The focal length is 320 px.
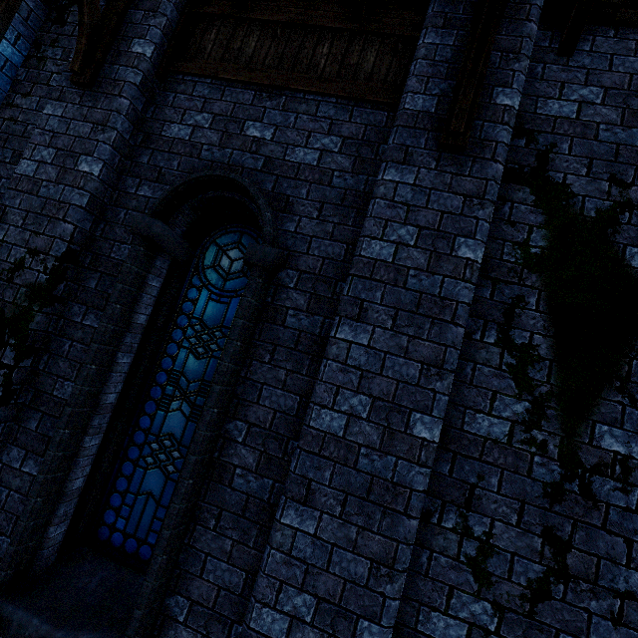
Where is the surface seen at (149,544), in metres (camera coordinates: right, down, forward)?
(-1.73, 2.30, 3.25)

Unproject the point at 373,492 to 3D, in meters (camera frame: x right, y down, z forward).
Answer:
(0.41, 1.31, 2.41)

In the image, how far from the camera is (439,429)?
2.46m

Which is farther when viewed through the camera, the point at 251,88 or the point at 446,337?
the point at 251,88

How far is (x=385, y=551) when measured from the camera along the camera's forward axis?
2.32 metres

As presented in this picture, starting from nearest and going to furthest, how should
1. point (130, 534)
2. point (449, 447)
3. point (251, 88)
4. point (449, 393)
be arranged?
1. point (449, 393)
2. point (449, 447)
3. point (130, 534)
4. point (251, 88)

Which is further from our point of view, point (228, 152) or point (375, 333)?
point (228, 152)

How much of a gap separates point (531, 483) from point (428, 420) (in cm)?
101

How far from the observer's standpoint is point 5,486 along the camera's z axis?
3.09 metres

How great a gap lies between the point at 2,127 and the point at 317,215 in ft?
13.9

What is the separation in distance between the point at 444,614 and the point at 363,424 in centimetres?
157

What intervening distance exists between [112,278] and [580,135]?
4845 mm

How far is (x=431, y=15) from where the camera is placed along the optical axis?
3123 millimetres

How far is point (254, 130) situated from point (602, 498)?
461cm

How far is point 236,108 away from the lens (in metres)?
3.56

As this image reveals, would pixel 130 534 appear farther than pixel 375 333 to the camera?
Yes

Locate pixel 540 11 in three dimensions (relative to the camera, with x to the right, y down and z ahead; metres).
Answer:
(2.10, -2.91, 3.02)

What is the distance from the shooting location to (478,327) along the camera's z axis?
2807 millimetres

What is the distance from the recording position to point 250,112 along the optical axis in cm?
353

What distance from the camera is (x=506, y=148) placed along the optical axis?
280cm

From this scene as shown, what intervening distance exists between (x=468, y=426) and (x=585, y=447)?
89 cm

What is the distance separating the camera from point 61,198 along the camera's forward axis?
329cm

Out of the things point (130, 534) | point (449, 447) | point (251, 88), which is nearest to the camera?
point (449, 447)
